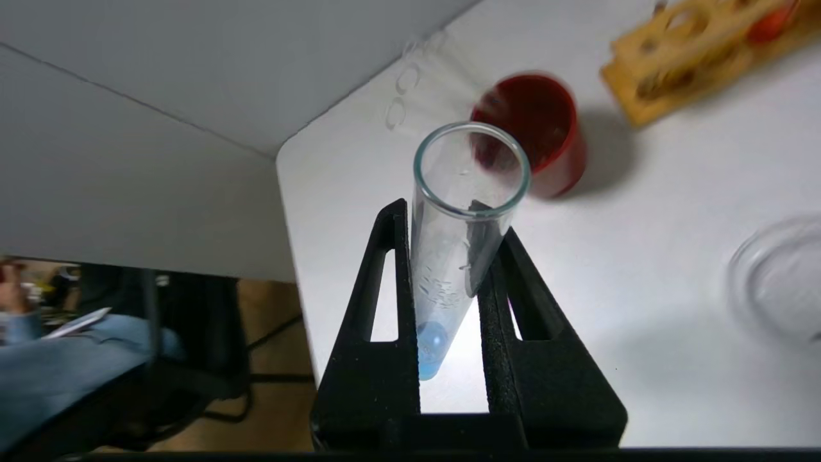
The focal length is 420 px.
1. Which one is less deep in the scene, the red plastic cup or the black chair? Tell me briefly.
It looks like the red plastic cup is nearer.
